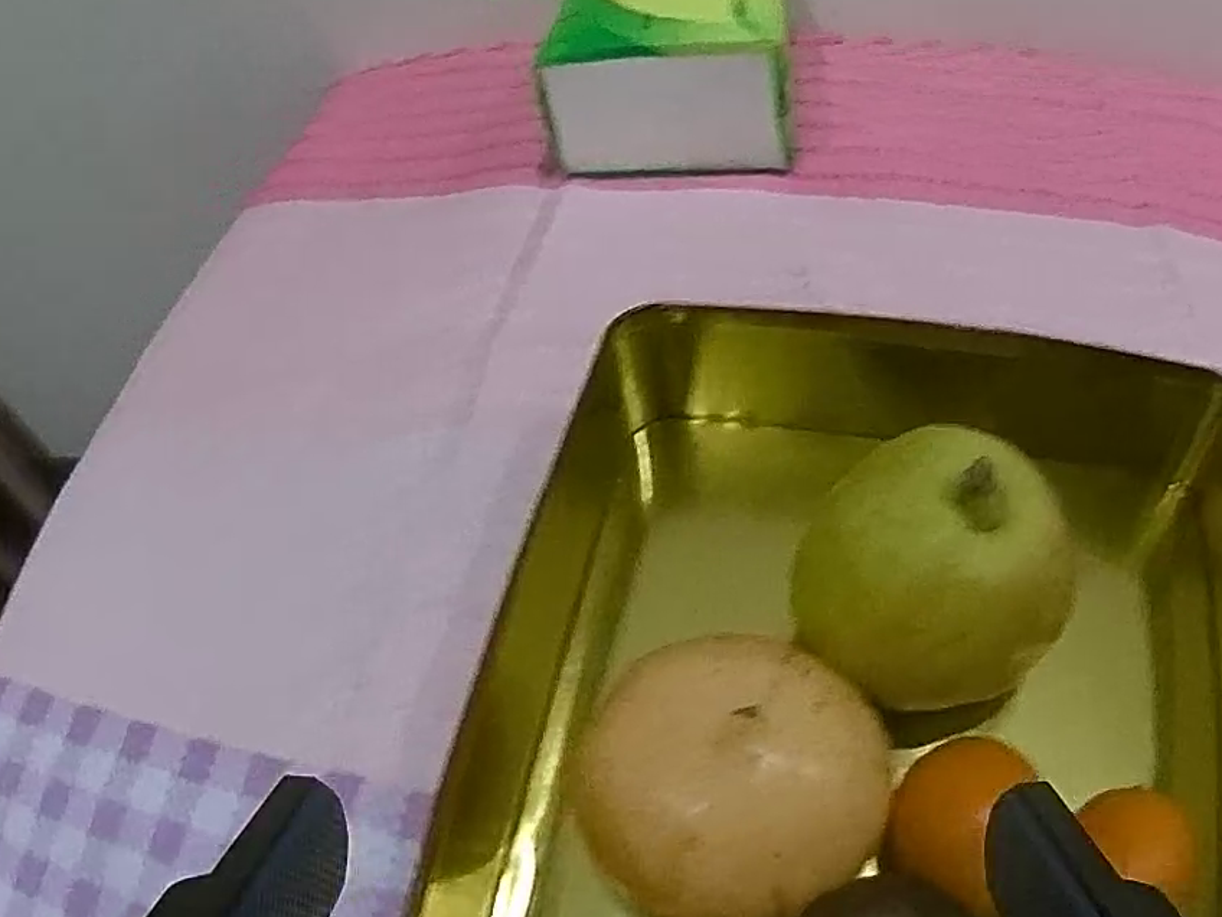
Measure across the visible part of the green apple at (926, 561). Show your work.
Actual span ≈ 5.8 cm
Endpoints: (834, 484), (1043, 658)
Apparent span = sqrt((1043 - 834)^2 + (658 - 484)^2) = 272 px
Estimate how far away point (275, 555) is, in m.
0.257
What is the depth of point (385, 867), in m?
0.201
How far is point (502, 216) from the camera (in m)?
0.335
